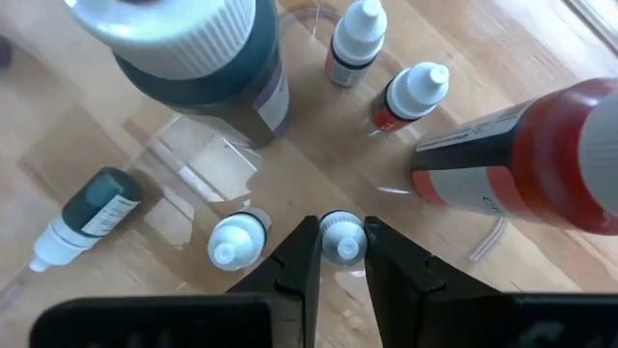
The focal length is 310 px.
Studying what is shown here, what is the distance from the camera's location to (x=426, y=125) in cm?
15.0

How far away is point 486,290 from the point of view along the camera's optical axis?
0.060m

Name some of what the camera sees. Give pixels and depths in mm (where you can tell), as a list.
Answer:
- ribbed white cap (198, 52): 51 mm
- small dark bottle (82, 215): 121 mm
- large red bottle (541, 156): 68 mm
- clear rectangular plastic tray (204, 164)
- tiny dropper bottle (343, 238): 97 mm

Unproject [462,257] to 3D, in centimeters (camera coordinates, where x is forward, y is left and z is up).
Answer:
(15.1, -7.0, -3.9)

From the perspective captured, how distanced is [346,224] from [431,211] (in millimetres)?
67

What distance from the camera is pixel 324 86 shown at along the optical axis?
5.84 inches

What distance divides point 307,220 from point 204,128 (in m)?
0.075

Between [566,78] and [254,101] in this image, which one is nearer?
[254,101]

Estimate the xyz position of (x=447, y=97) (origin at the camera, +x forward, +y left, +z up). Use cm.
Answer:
(15.1, -6.3, 3.8)

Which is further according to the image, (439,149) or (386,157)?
(386,157)

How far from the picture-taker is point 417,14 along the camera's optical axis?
0.493ft

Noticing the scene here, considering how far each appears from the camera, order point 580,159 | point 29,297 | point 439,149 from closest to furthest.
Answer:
point 580,159 < point 439,149 < point 29,297

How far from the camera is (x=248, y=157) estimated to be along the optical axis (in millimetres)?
147

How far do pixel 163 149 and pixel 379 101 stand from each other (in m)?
0.100

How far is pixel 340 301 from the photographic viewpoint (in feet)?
0.485

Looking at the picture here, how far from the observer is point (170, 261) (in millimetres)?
144

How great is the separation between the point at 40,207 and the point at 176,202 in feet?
0.203

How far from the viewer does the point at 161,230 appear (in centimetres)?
14.4
